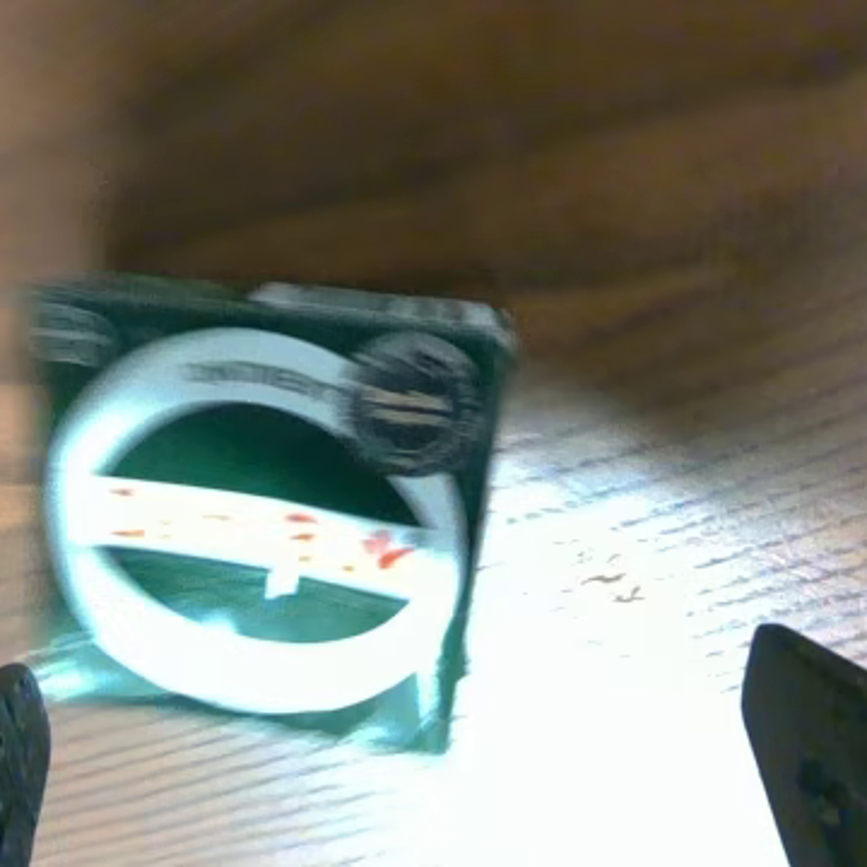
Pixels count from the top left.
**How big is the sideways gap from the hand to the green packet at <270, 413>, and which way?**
Left: 1.2 cm.

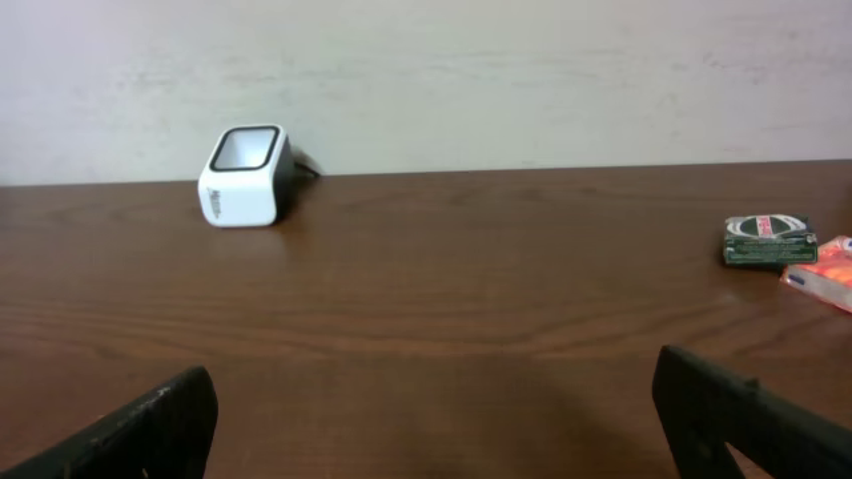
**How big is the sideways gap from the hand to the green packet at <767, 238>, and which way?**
Right: 29.4 cm.

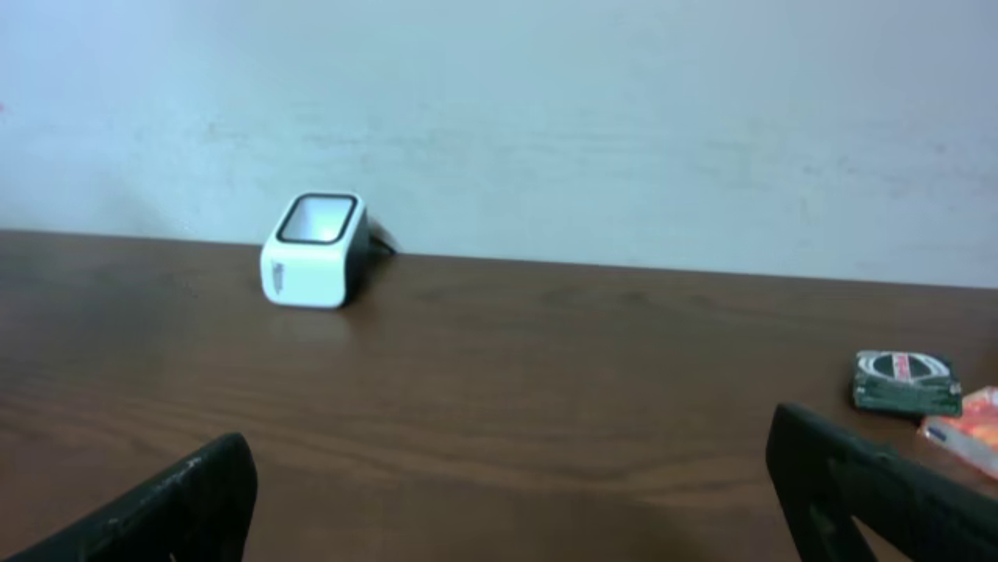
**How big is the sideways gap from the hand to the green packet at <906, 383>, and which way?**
Right: 30.6 cm.

